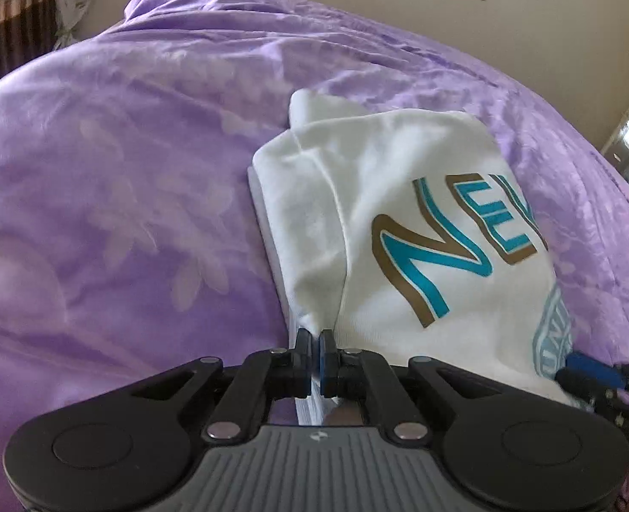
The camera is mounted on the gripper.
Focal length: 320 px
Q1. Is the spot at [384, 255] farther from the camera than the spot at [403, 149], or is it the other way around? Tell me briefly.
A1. The spot at [403, 149].

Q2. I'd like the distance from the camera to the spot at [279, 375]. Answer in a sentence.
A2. I'd say 9.7 cm.

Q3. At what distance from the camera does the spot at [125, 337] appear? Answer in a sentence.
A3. The depth is 12.1 cm.

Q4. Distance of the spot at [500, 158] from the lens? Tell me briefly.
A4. Around 27.9 cm.

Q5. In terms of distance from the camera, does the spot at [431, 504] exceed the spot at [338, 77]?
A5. Nope.

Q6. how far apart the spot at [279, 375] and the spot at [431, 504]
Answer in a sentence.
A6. They're about 6.7 cm apart.

